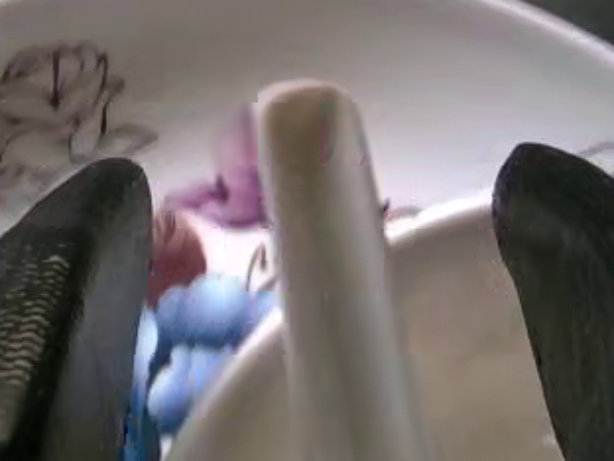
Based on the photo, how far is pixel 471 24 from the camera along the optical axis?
15.4cm

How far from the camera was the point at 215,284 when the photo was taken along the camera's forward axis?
0.146m

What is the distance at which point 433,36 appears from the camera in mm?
156

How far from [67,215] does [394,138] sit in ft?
0.287

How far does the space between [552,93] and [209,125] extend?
6.8 cm

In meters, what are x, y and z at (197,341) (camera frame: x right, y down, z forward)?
(-0.019, 0.019, 0.140)

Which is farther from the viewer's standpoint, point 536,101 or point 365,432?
point 536,101

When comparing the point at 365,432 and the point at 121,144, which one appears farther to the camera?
the point at 121,144

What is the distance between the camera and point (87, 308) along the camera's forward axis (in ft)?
0.233

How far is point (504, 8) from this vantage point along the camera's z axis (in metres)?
0.152

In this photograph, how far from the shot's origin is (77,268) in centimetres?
7.3

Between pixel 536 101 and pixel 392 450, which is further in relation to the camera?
pixel 536 101

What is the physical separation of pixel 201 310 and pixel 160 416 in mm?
20

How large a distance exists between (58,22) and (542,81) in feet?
0.310

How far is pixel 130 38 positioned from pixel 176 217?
36 millimetres

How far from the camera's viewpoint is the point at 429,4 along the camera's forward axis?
15.3 centimetres

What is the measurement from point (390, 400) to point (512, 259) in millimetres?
28

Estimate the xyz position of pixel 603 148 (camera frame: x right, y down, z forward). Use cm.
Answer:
(5.7, -1.6, 15.7)

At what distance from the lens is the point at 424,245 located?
0.429 ft

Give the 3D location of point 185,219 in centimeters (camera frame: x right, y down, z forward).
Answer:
(-2.3, -0.2, 15.3)

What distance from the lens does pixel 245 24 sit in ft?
0.502
